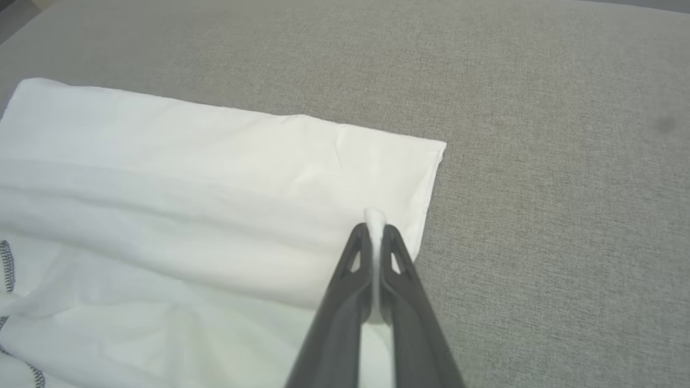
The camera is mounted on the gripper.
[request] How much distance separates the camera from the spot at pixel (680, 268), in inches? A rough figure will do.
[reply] Around 6in
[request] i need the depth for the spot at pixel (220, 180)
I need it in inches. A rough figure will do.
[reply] Around 8in
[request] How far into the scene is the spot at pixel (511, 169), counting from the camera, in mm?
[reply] Around 201mm
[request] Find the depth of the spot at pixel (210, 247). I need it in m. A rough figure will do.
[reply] Around 0.20m
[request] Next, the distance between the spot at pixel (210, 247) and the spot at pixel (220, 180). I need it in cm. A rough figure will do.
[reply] Around 5cm
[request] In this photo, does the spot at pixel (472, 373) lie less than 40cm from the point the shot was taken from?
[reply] Yes
